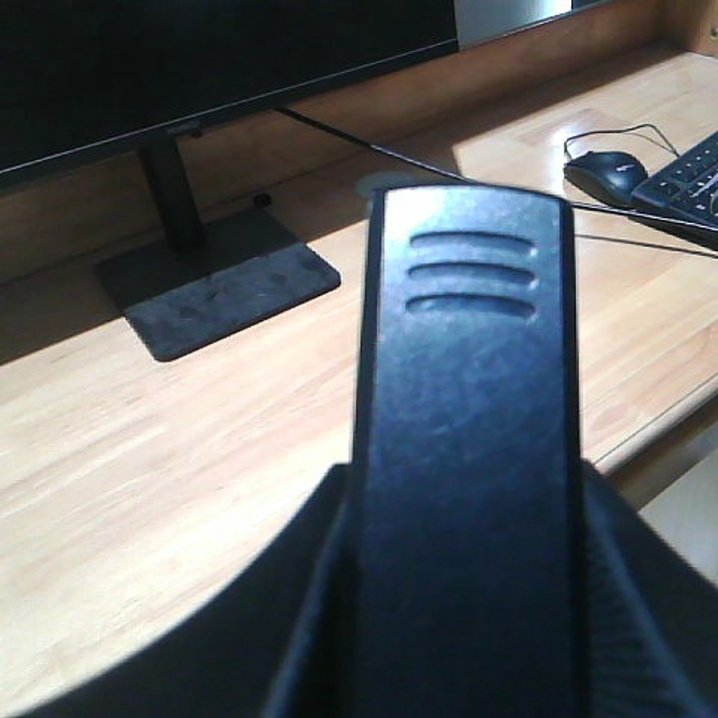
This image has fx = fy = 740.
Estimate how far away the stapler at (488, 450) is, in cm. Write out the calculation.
Physical size ≈ 3.1 cm
Endpoints: (353, 450), (579, 450)
Size in pixels = 579 − 353 = 226 px
Depth = focal length × physical size ÷ size in pixels = 740 × 3.1 ÷ 226 = 10.2 cm
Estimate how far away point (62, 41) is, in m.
0.508
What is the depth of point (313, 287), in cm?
67.3
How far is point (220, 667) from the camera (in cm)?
6.6
